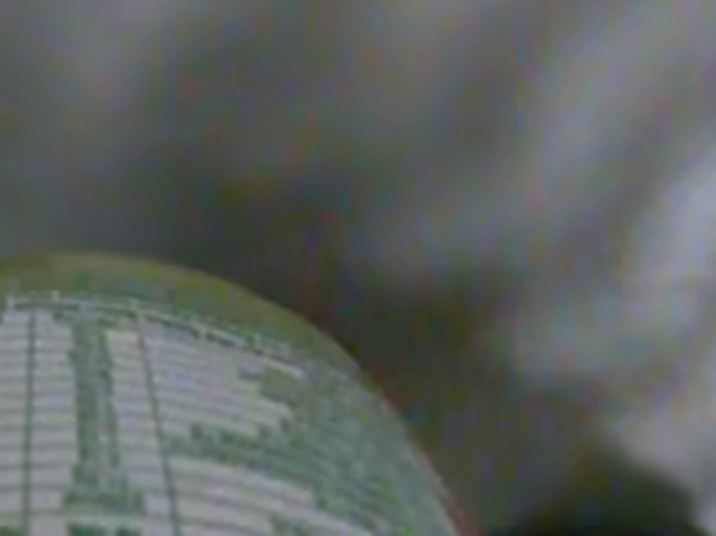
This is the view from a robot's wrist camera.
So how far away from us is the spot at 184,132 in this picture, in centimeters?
12.5
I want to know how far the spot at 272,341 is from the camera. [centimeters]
9.7
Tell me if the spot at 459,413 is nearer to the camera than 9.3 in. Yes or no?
Yes
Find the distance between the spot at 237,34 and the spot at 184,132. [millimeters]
12
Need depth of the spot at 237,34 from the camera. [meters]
0.123
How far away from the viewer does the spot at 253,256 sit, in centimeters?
13.1
